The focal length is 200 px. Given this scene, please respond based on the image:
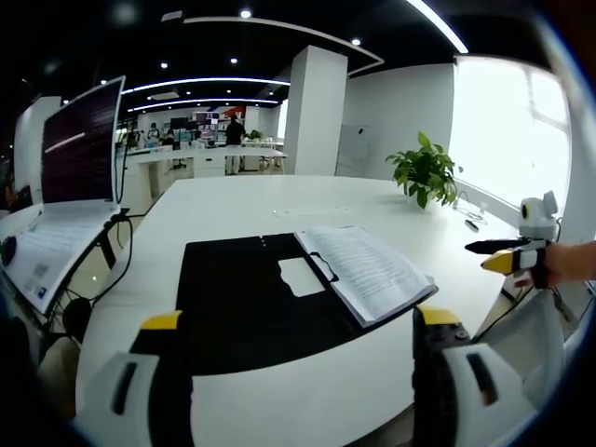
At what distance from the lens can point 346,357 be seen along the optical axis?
0.691 feet

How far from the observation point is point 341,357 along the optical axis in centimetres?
21.1

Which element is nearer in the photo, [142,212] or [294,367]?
[294,367]

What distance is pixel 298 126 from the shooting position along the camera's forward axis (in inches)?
104.60

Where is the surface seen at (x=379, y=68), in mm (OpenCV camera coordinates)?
(1467, -2853, 2538)

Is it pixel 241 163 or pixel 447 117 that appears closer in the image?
pixel 447 117

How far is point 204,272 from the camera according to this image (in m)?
0.334

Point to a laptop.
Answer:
[84,139]

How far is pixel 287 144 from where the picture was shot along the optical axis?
3.052 meters

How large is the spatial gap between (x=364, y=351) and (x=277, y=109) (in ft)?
25.393

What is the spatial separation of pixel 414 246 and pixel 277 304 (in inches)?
17.09

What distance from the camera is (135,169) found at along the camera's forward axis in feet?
5.554

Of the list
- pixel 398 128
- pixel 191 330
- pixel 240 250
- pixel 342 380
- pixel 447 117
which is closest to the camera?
pixel 342 380

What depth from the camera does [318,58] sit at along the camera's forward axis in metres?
2.189

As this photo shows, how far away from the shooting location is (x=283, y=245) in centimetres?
45.4

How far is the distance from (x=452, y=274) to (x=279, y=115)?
23.735ft

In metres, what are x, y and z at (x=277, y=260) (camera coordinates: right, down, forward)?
(-0.045, 0.076, 0.400)

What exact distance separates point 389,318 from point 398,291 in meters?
0.061
